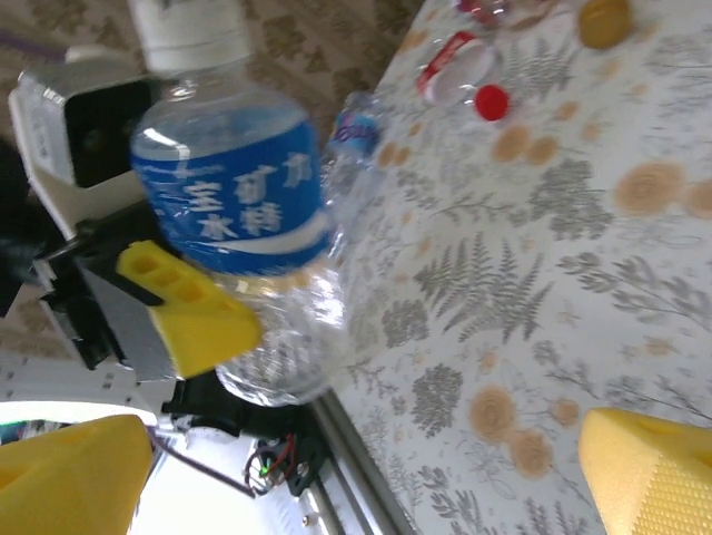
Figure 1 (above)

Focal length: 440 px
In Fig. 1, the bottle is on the left.
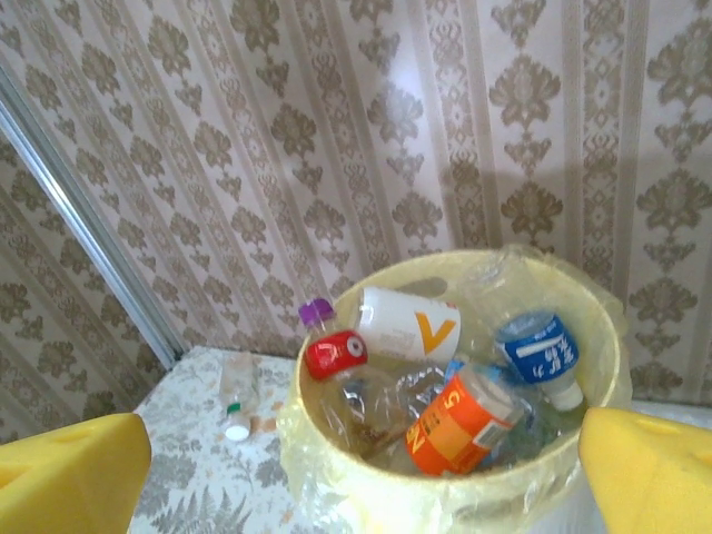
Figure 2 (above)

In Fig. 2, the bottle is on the left.
